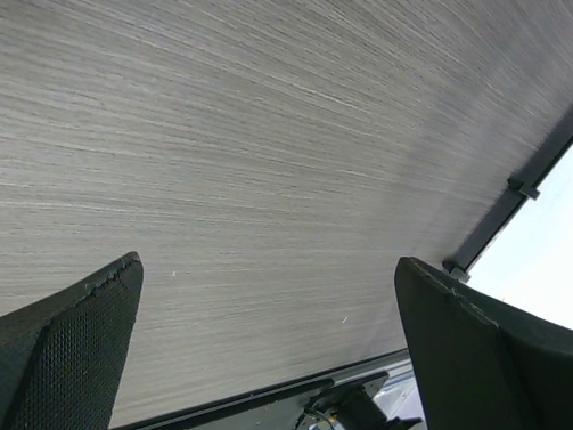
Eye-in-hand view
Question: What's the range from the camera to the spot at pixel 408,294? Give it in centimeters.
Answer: Estimated at 13.5 centimeters.

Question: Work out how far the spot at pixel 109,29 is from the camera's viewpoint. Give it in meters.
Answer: About 0.204 meters.

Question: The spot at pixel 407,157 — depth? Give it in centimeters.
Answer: About 42.0 centimeters from the camera.

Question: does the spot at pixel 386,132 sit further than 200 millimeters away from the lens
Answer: yes

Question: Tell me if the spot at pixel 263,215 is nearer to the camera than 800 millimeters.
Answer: yes

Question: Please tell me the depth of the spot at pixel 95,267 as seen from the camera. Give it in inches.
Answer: Somewhere near 10.9 inches.

